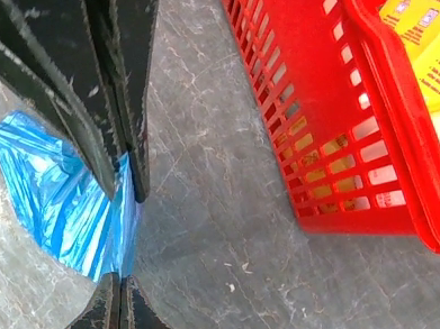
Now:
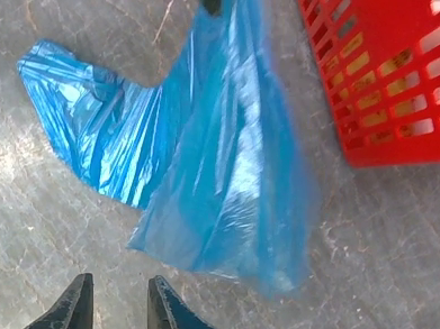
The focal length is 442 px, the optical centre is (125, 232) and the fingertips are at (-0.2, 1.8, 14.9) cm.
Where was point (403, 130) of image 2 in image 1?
[349, 203]
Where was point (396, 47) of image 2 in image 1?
[334, 132]
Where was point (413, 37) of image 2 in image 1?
[347, 126]
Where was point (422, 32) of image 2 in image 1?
[353, 122]
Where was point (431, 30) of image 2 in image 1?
[360, 122]
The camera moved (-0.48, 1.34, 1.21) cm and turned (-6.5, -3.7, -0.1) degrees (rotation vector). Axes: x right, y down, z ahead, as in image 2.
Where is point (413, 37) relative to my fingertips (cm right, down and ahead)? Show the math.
In image 1: (347, 126)
Lens distortion: small
Without the rotation = (347, 126) rotated by (6.5, 3.7, 0.1) degrees = (393, 67)
Disparity in y = 67 - 37 = 30 px
Pixels from centre = 67 - 232 = -165 px
Depth = (focal length × move down - pixels from centre × move ahead) / disparity = (442 × 1.34 - (-165) × 1.21) / 30 = (592.28 - (-199.65)) / 30 = 791.93 / 30 = 26.4 cm
Right of the camera ≈ 17.4 cm
Down from the camera ≈ -11.8 cm
From the fingertips = (right, down, depth) - fingertips = (17.4, -11.8, 26.4) - (-0.2, 1.8, 14.9) = (17.6, -13.6, 11.5) cm
Between the fingers? no
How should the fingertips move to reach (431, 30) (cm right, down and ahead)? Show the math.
In image 1: (360, 122)
Lens distortion: small
Without the rotation = (360, 122) rotated by (6.5, 3.7, 0.1) degrees = (408, 62)
Disparity in y = 62 - 30 = 32 px
Pixels from centre = 62 - 232 = -170 px
Depth = (focal length × move down - pixels from centre × move ahead) / disparity = (442 × 1.34 - (-170) × 1.21) / 32 = (592.28 - (-205.7)) / 32 = 797.98 / 32 = 24.9 cm
Right of the camera ≈ 17.5 cm
Down from the camera ≈ -11.6 cm
From the fingertips = (right, down, depth) - fingertips = (17.5, -11.6, 24.9) - (-0.2, 1.8, 14.9) = (17.7, -13.4, 10.0) cm
Between the fingers? no
